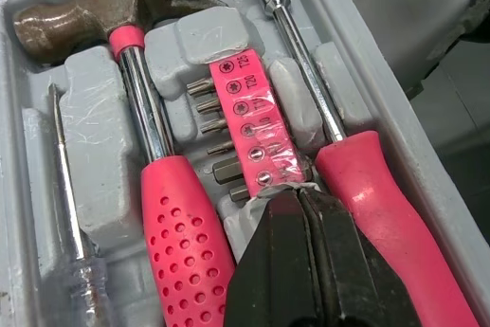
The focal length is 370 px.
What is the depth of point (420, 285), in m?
0.089
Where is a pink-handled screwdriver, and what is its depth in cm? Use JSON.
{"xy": [353, 167], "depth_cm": 10.3}
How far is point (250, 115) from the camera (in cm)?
11.1
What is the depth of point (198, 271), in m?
0.097
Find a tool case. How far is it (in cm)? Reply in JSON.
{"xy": [15, 324], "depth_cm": 9.2}
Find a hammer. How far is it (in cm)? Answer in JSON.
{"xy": [117, 6], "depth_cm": 12.7}
